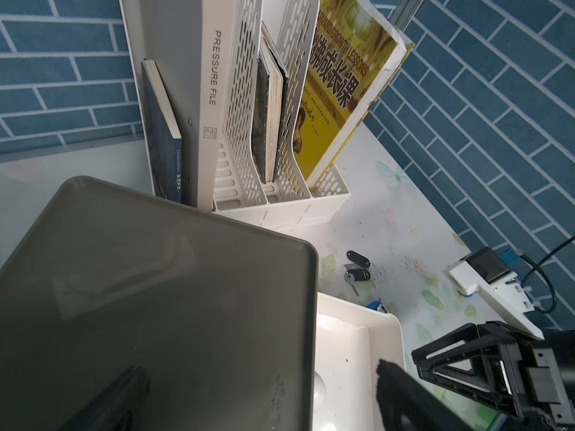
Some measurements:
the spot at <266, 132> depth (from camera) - 40.6 cm.
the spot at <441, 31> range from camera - 62.0 cm.
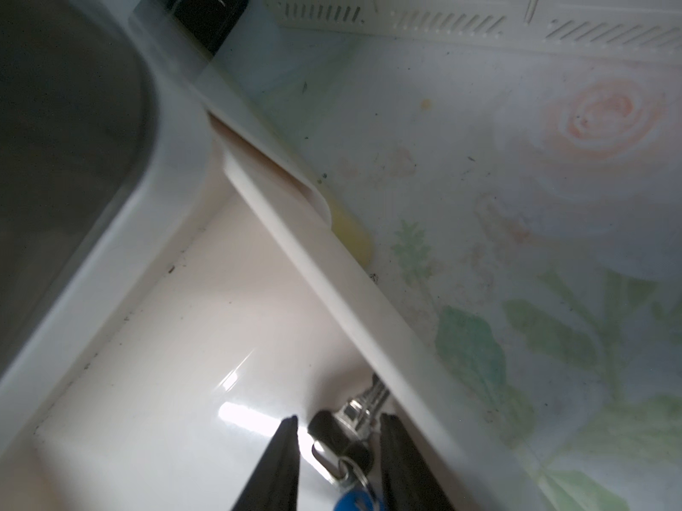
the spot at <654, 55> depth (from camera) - 14.2 cm.
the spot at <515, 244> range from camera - 15.7 cm.
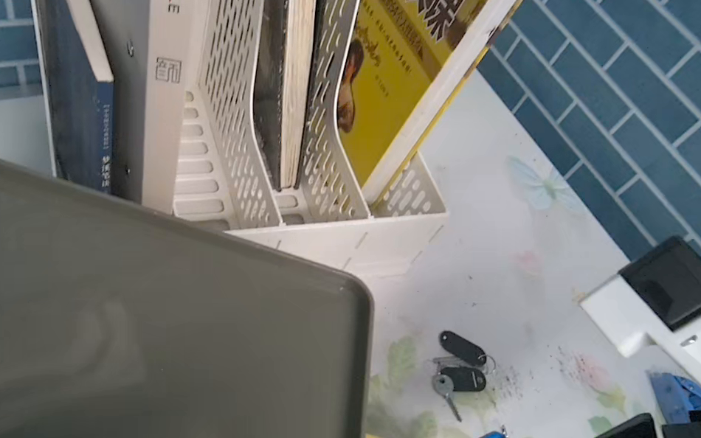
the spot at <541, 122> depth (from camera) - 80.5 cm.
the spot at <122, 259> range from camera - 18.7 cm.
